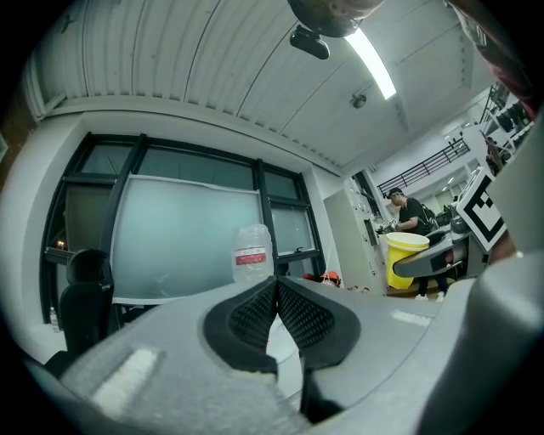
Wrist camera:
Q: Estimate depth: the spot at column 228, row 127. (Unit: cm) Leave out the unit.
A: 138.7
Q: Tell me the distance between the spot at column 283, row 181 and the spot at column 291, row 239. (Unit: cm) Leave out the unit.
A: 109.0
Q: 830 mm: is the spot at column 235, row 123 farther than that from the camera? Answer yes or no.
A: Yes.
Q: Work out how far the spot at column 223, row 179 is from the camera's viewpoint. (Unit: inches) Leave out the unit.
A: 65.2
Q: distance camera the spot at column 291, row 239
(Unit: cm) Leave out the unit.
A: 181.8
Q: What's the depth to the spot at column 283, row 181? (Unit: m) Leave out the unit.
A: 2.308
